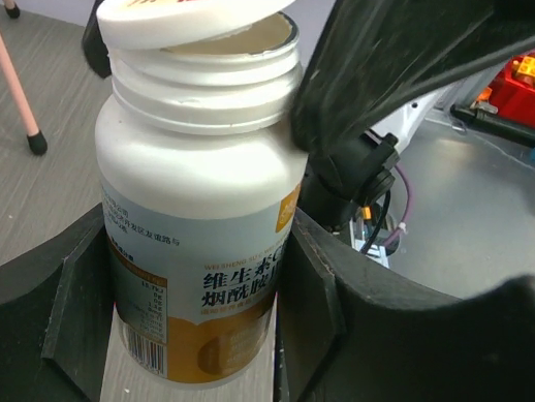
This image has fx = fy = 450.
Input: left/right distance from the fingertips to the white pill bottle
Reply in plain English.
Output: The left-right offset of the white pill bottle with respect to the end effector is 2 mm to the right.
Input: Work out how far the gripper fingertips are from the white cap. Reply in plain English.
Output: Measured from the fingertips, the white cap is 89 mm away.
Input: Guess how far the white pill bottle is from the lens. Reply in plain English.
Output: The depth of the white pill bottle is 86 mm.
